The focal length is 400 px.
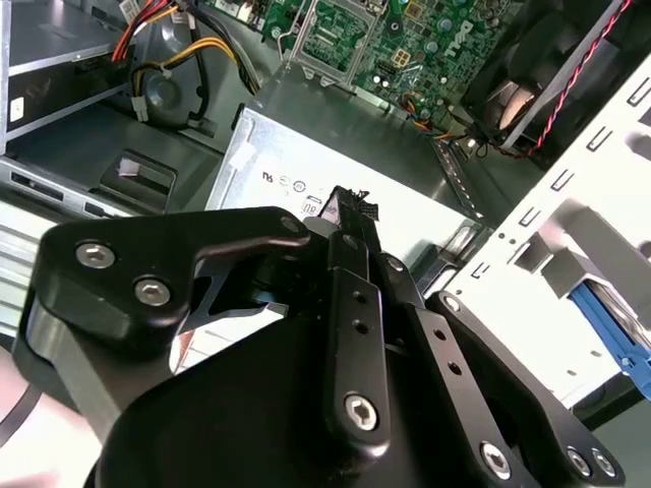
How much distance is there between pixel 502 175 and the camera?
242 millimetres

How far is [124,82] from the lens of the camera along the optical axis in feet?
1.039

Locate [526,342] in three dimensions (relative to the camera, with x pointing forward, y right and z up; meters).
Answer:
(0.474, 0.240, -0.119)

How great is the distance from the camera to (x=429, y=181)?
23.3 centimetres

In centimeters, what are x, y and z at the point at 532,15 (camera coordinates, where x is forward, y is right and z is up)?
(22.6, 11.9, 12.9)

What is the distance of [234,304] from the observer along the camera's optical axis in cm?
10.5

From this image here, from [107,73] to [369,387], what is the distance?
0.308 metres

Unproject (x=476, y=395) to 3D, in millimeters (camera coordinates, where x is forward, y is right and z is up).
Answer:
(78, 30, -30)

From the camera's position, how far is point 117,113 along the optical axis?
0.336m

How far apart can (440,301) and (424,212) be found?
0.343ft

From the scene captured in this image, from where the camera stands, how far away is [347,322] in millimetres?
82

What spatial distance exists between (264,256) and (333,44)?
24.4cm

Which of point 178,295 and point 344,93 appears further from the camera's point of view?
point 344,93

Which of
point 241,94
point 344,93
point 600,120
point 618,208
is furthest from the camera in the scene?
point 618,208

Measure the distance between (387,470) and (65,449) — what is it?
44.4cm

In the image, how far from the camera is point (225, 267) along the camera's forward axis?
0.316 ft

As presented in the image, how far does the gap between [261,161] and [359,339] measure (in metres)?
0.144

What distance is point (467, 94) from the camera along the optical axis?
26.0 cm

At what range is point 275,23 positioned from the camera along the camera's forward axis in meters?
0.292

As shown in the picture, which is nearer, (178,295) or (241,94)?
(178,295)

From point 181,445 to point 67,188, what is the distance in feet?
0.659

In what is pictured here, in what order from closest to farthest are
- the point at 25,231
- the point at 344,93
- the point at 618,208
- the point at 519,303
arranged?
the point at 25,231 < the point at 344,93 < the point at 618,208 < the point at 519,303

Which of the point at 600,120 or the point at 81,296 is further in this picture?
the point at 600,120
